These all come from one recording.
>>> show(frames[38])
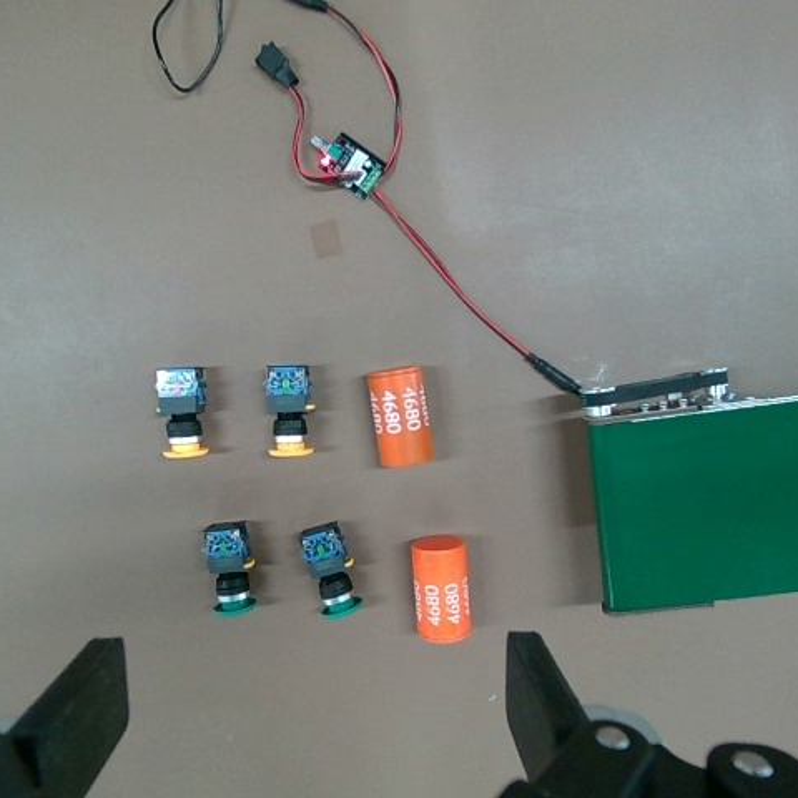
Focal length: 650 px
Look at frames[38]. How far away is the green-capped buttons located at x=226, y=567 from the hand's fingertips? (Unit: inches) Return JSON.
{"estimate_in": 16.4}
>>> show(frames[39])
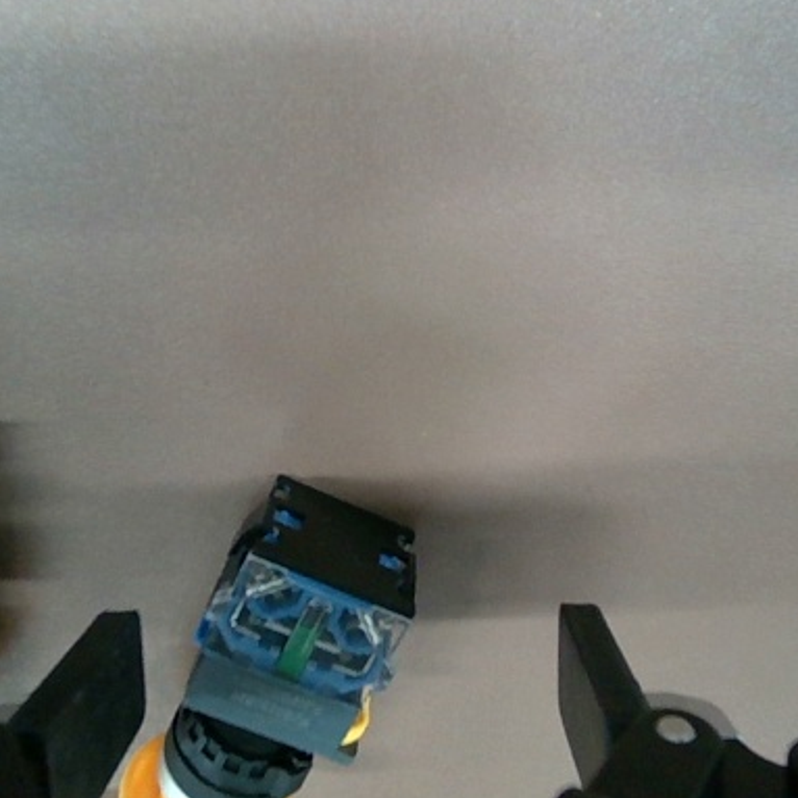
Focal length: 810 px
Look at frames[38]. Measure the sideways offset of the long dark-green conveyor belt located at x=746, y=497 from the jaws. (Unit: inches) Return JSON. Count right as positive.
{"right_in": 11.8}
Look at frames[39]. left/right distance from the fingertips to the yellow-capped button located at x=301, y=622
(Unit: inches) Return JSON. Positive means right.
{"right_in": -0.3}
